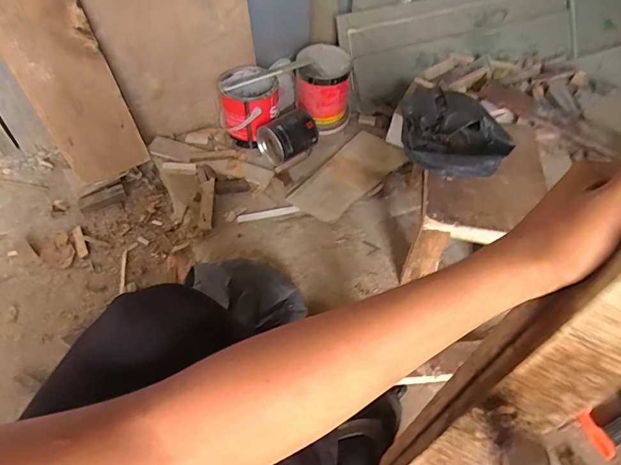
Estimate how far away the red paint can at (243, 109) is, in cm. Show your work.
Opposite edges: (247, 65), (247, 146)
Physical size: about 21.7 cm
Size in pixels = 146 - 65 = 81 px
Focal length: about 420 px
Distance from the camera = focal length * physical size / size in pixels = 420 * 21.7 / 81 = 112.5 cm
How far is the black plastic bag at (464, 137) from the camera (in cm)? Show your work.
Opposite edges: (401, 140), (513, 141)
Physical size: about 21.5 cm
Size in pixels = sqrt((513 - 401)^2 + (141 - 140)^2) = 112 px
Distance from the camera = focal length * physical size / size in pixels = 420 * 21.5 / 112 = 80.6 cm
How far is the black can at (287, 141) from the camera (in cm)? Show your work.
Opposite edges: (259, 151), (315, 123)
Physical size: about 16.4 cm
Size in pixels = sqrt((315 - 259)^2 + (151 - 123)^2) = 63 px
Distance from the camera = focal length * physical size / size in pixels = 420 * 16.4 / 63 = 109.3 cm
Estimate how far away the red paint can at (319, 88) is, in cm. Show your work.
Opposite edges: (323, 43), (321, 134)
Physical size: about 25.6 cm
Size in pixels = sqrt((323 - 321)^2 + (134 - 43)^2) = 91 px
Distance from the camera = focal length * physical size / size in pixels = 420 * 25.6 / 91 = 118.2 cm
